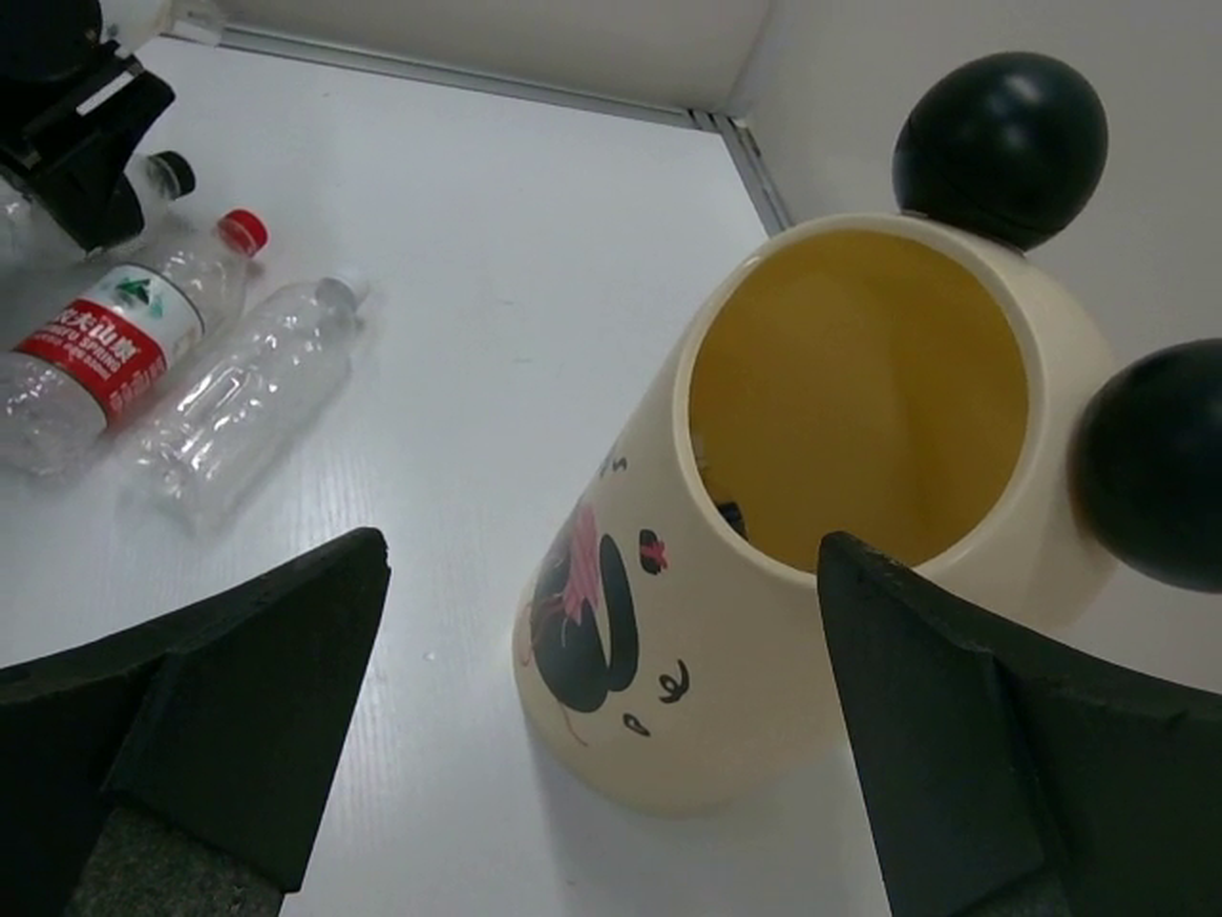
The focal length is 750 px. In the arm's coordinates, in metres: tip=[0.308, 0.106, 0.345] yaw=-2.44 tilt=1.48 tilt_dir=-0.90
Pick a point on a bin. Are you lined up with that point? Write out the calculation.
Bin: pixel (764, 633)
Going straight down, the gripper lands at: (397, 812)
Offset right in the picture: about 0.099 m
Offset up in the picture: about 0.033 m
Picture right, in the arm's axes = (cos(yaw), sin(yaw)) = (cos(-2.44), sin(-2.44)) = (-0.764, -0.645)
Picture up, in the arm's axes = (-sin(yaw), cos(yaw)) = (0.645, -0.764)
Move = offset right * picture right + offset up * picture up = 0.099 * (-0.764, -0.645) + 0.033 * (0.645, -0.764) = (-0.054, -0.089) m
Target = tip + move = (0.308, 0.106) + (-0.054, -0.089) = (0.254, 0.017) m
Distance to move = sqrt((-0.054)^2 + (-0.089)^2) = 0.104 m
Lined up (within 0.02 m)? 0.104 >= 0.02, so no
